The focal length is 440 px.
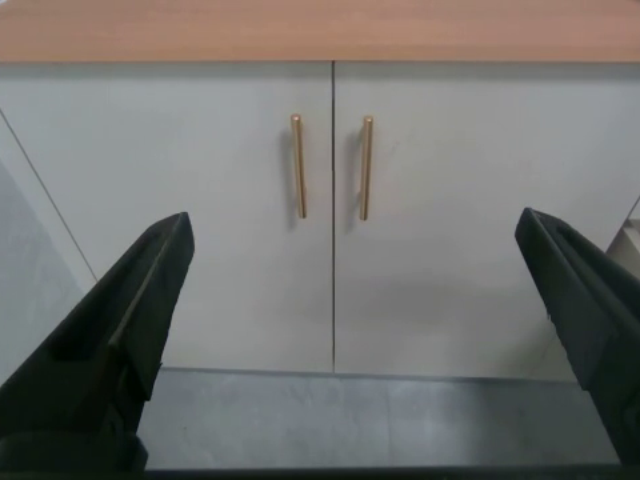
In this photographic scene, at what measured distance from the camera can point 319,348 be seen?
809 millimetres

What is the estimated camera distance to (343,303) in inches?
27.80

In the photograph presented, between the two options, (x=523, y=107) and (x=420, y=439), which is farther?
(x=420, y=439)

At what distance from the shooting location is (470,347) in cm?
78.4

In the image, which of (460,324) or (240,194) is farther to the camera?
(460,324)

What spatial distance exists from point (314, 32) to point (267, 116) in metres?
0.10

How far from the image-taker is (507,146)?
484 mm

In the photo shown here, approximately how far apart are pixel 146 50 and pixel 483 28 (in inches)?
12.95

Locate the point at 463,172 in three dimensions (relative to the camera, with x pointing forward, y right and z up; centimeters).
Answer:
(51.2, 16.7, 7.9)

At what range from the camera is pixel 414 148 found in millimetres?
492

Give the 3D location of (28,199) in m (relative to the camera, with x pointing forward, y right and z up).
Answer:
(0.577, -0.380, 0.053)

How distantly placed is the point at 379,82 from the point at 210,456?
2.589 ft

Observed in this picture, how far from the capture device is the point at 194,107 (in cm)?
46.8

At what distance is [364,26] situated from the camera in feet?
1.47

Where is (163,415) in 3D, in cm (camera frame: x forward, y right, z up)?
(93.7, -33.4, -37.4)

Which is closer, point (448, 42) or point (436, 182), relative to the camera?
point (448, 42)

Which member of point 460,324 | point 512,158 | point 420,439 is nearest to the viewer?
point 512,158

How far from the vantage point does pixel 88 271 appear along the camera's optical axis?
67.4 centimetres

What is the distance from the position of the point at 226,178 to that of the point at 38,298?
0.33 metres

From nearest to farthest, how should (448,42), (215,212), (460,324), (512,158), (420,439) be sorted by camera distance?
(448,42)
(512,158)
(215,212)
(460,324)
(420,439)

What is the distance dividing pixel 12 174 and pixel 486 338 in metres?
0.75

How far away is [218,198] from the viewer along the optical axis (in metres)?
0.56

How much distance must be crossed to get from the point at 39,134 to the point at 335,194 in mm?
346
